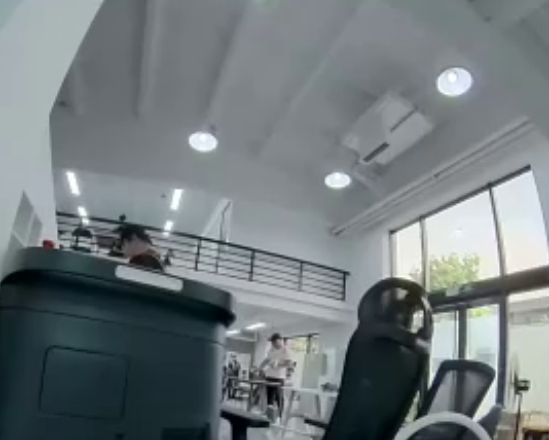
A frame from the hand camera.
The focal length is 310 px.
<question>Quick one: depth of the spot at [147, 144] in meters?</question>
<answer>5.6m.</answer>
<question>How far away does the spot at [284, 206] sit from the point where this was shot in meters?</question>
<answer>6.6m.</answer>
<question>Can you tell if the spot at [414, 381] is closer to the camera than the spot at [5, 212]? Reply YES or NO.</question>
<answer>NO.</answer>
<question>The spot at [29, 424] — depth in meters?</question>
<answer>0.3m.</answer>
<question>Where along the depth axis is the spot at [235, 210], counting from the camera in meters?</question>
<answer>6.4m.</answer>
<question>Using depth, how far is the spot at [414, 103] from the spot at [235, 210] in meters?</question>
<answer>3.6m.</answer>
